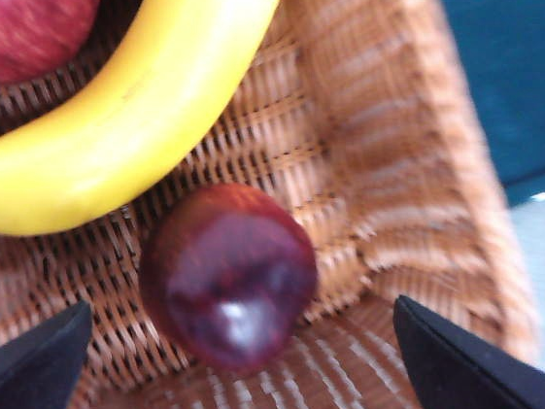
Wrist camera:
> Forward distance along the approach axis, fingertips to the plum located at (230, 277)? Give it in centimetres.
1.0 cm
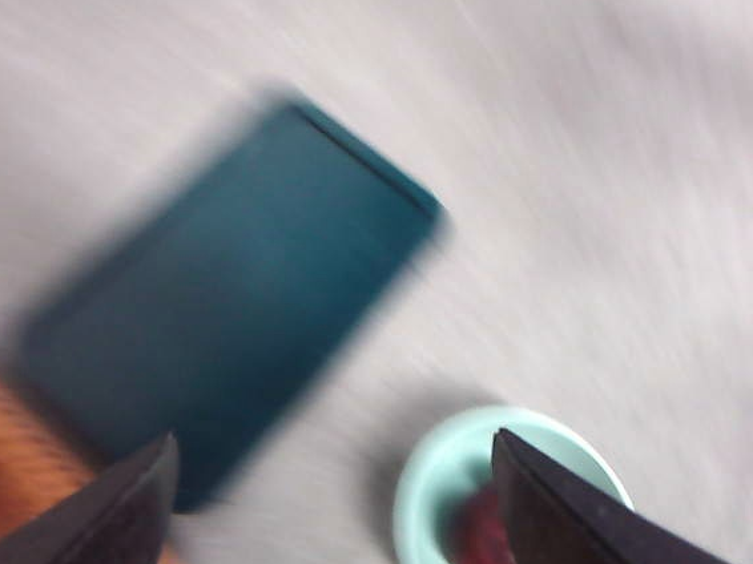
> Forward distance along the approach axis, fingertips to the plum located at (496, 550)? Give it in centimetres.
12.7 cm
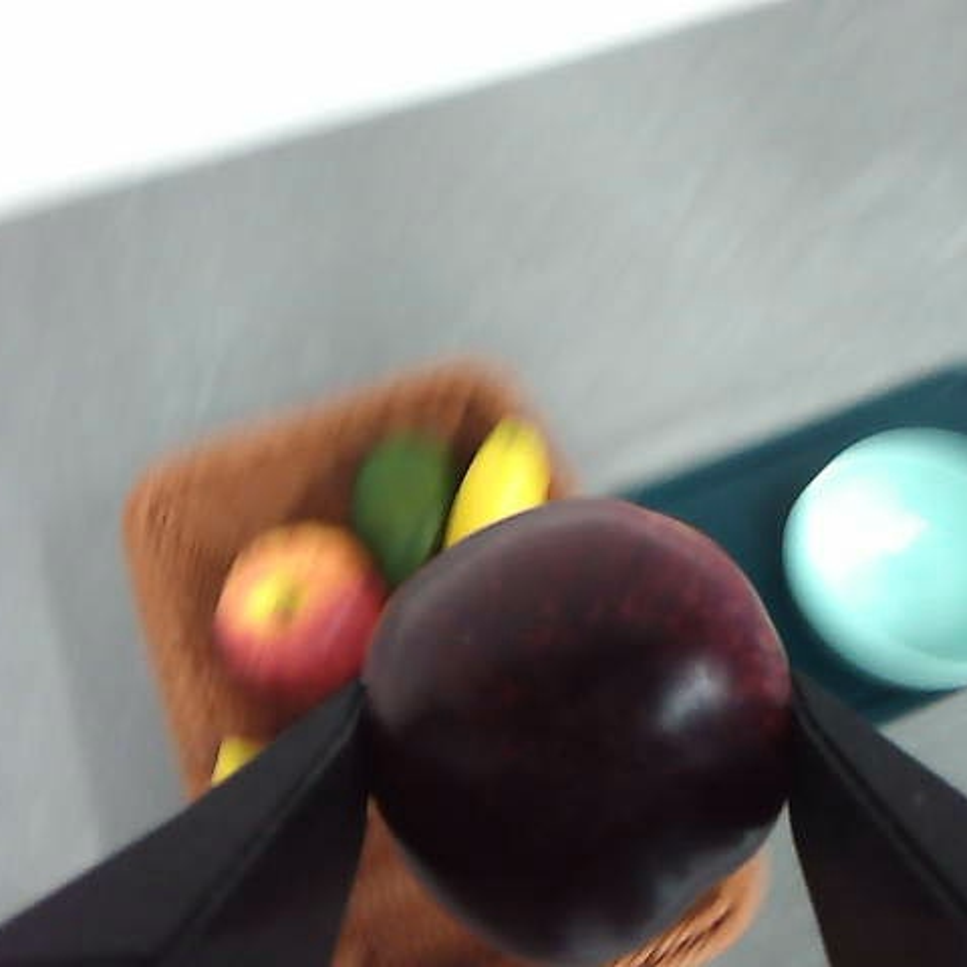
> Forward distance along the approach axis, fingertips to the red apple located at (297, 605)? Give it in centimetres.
24.0 cm
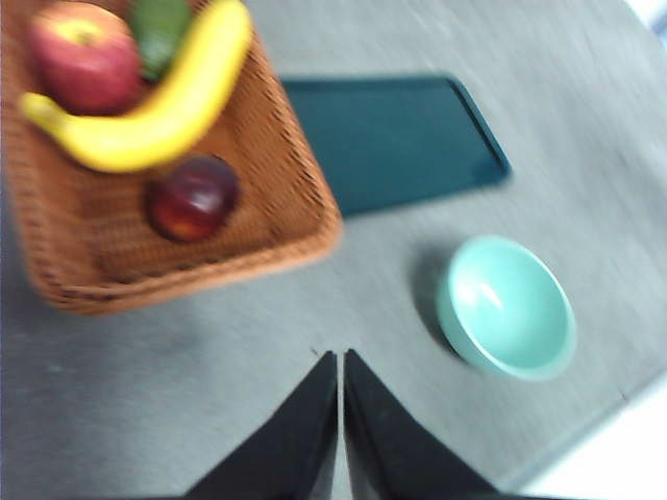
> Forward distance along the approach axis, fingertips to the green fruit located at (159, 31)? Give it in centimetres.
30.0 cm
